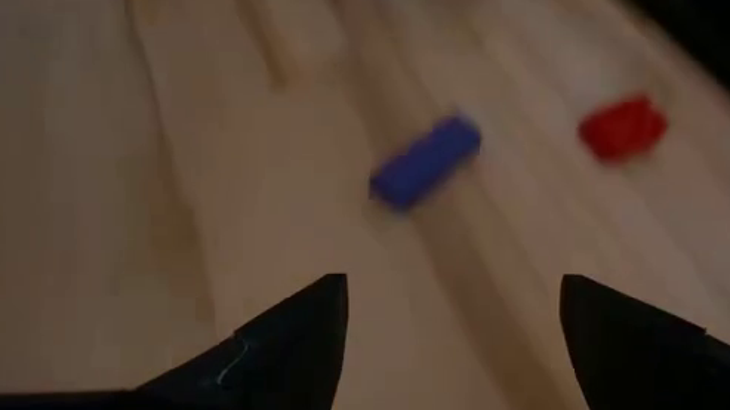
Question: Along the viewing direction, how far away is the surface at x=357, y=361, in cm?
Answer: ~22.8 centimeters

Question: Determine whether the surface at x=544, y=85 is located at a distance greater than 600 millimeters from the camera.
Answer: No

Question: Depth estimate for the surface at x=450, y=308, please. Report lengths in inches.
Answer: ~9.6 inches

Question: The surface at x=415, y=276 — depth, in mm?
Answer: ~253 millimeters

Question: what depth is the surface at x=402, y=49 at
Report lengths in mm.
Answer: ~351 millimeters

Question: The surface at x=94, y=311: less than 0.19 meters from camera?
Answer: No

